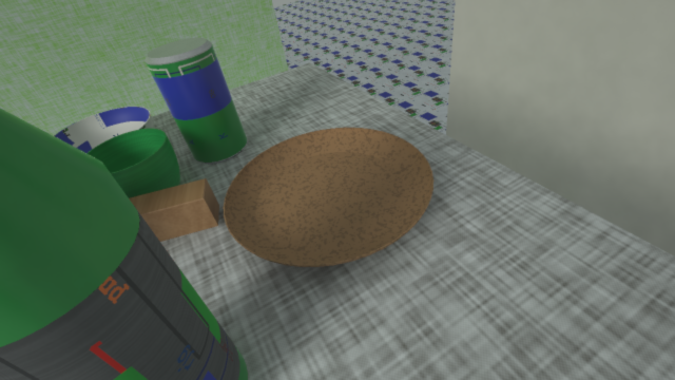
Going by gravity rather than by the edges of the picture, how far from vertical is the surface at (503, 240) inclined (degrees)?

90

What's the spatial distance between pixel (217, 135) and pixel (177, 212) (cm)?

11.2

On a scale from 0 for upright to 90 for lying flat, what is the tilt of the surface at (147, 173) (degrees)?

2

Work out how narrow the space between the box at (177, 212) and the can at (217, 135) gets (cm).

7.5

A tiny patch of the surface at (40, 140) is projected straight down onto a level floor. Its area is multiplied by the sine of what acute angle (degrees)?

25

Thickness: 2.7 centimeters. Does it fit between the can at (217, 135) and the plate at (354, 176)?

Yep

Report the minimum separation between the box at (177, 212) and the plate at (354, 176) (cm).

1.2

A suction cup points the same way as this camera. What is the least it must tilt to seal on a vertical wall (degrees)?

39

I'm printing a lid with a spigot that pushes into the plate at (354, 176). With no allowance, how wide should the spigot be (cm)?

18.2

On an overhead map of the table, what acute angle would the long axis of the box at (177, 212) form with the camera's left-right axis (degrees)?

14

